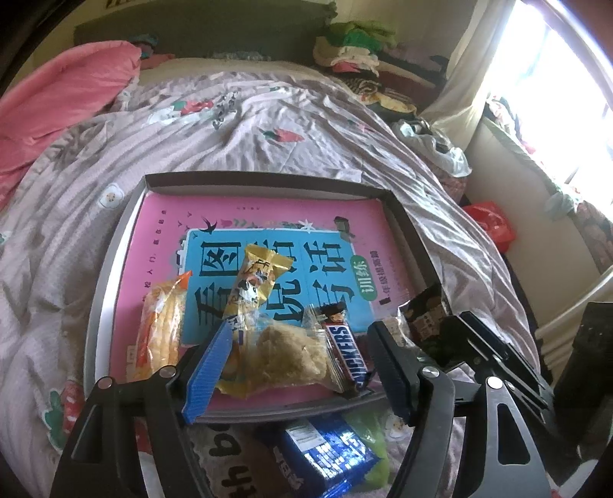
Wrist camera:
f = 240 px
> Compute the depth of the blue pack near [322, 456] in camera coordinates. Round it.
10 cm
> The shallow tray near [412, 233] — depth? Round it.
25 cm
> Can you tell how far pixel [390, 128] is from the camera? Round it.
126 cm
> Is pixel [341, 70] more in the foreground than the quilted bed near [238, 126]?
no
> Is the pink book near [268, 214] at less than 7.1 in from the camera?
no
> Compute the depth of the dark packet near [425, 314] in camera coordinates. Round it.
19 cm
